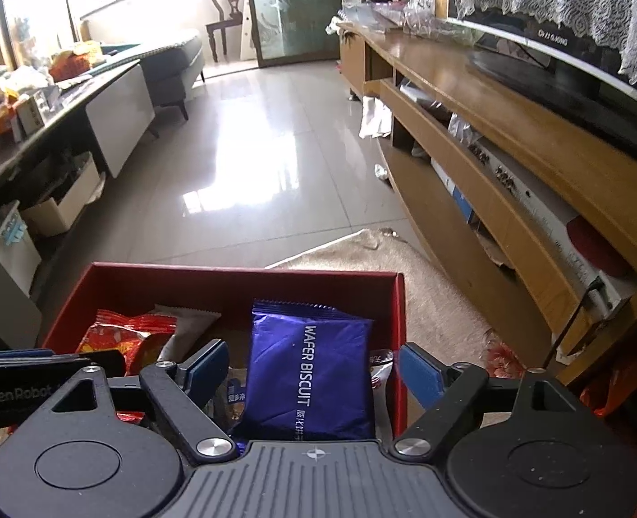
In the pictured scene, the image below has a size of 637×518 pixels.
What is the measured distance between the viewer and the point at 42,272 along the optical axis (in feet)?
1.914

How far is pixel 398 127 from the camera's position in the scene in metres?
0.797

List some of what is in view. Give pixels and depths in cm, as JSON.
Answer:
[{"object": "purple wafer-biscuit packet", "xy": [312, 366], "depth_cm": 17.9}]

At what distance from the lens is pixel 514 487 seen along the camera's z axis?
0.040m

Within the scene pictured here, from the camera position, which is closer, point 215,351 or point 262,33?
point 215,351

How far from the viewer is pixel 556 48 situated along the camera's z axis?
0.381 m

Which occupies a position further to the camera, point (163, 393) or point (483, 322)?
point (483, 322)

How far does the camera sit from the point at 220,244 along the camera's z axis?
2.642 ft

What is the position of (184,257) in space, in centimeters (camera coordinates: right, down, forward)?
(-32.9, -0.4, 78.2)

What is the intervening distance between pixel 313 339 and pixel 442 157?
41.3 centimetres

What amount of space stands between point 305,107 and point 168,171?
28.16 inches

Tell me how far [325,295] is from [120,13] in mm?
3903

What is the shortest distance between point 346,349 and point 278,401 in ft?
0.160

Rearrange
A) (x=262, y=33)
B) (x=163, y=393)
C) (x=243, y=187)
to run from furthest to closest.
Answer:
(x=262, y=33), (x=243, y=187), (x=163, y=393)

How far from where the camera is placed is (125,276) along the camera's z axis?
269 millimetres

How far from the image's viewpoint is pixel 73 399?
0.222 feet

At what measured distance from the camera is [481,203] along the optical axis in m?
0.397

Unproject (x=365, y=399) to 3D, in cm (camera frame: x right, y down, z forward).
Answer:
(2.5, 7.4, 16.5)
